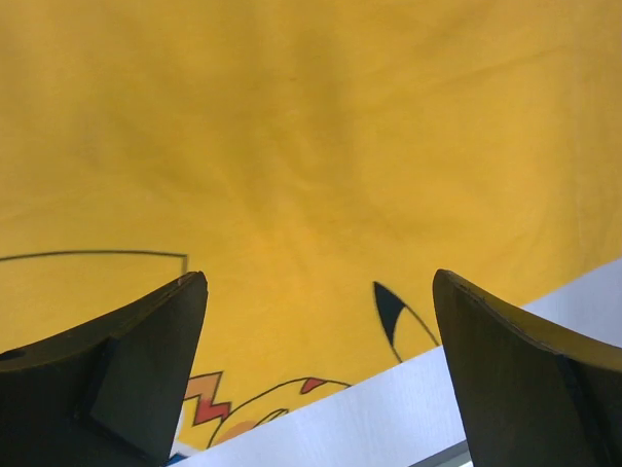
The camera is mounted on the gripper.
Measure how far point (159, 240) and point (306, 98) are from each other. Report lengths in cm. Just the number. Answer: 11.8
Measure how far point (609, 100) and point (154, 193) are from each other. Report lengths in cm. Just the number. Answer: 31.5
Measure how far point (378, 262) and point (323, 4) are from each other. Report lengths in cm. Just the number. Answer: 16.2
What is the depth value of point (306, 98)? Report lengths in cm. Just the number. Answer: 22.7
Is point (609, 100) nearer to the point the photo was taken from than point (323, 4)? Answer: No.
I'd like the distance from the camera to point (378, 262). Report lengths in cm. Just the number. Answer: 27.8
please estimate depth for point (159, 240)
Report lengths in cm. Just the number. Answer: 23.4
Could you estimate how far point (445, 214) is from the camera? Report lengths in cm. Just the number. Answer: 27.8
